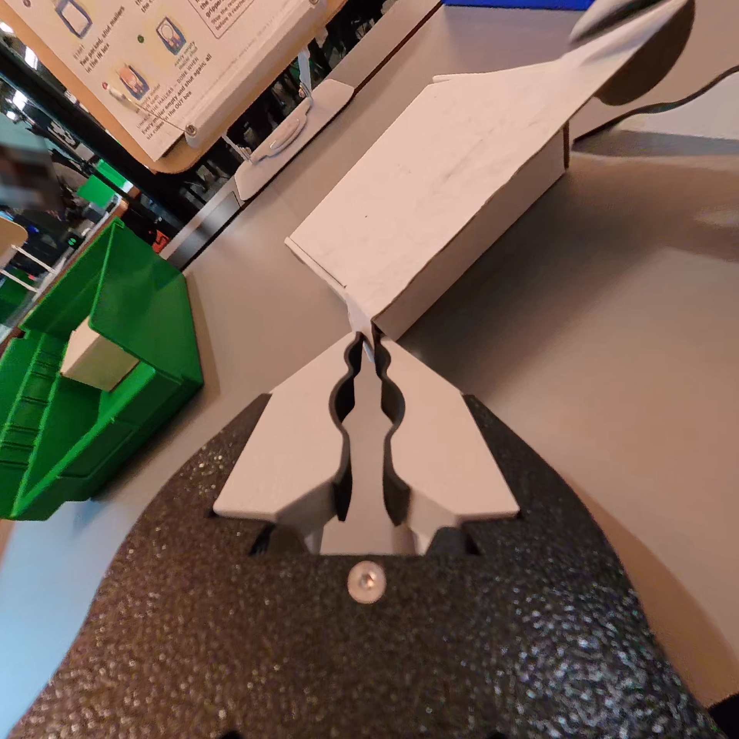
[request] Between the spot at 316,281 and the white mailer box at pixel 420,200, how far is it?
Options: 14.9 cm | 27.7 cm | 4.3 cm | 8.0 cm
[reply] 14.9 cm
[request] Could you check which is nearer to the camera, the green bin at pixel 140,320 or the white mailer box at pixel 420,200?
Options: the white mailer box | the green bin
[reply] the white mailer box
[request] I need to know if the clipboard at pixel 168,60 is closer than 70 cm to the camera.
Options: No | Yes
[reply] Yes
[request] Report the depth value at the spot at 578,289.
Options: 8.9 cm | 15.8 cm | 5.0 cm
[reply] 15.8 cm
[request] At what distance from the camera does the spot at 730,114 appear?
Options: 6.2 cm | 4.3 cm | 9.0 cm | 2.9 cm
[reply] 9.0 cm
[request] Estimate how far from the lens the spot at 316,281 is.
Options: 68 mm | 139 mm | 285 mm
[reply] 285 mm
